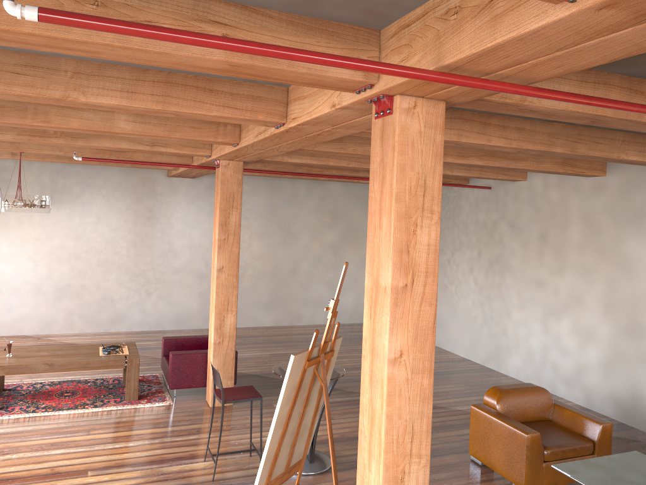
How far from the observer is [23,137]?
6.12m

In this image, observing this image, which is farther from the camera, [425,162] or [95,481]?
[95,481]

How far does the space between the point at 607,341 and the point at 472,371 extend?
95.3 inches

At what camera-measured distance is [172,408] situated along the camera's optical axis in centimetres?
685

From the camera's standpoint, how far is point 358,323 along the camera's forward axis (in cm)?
1291

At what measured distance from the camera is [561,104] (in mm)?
3275

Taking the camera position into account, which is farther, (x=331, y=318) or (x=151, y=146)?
(x=151, y=146)

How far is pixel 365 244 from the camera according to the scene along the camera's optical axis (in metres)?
12.9

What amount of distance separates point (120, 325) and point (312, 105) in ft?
28.6

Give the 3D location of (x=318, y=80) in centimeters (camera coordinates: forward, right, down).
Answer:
(282, -2, -69)

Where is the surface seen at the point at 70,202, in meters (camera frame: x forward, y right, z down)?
(10.58, -4.78, -0.27)

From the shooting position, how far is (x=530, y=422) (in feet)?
18.8

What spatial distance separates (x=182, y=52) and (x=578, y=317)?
7.04 meters

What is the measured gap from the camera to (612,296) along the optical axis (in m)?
7.25

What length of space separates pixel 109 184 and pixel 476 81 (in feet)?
31.9

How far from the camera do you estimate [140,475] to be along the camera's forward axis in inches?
201

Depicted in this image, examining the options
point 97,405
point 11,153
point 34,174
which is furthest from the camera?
point 34,174

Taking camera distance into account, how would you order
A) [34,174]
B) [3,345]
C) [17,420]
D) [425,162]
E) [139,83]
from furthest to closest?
[34,174] → [3,345] → [17,420] → [139,83] → [425,162]

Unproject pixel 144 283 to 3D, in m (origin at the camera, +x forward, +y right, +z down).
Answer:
(11.10, -3.55, 1.32)

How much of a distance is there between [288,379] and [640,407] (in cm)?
541

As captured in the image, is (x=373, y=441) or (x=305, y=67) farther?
(x=373, y=441)

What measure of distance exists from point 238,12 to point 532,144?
340cm

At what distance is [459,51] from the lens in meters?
2.20
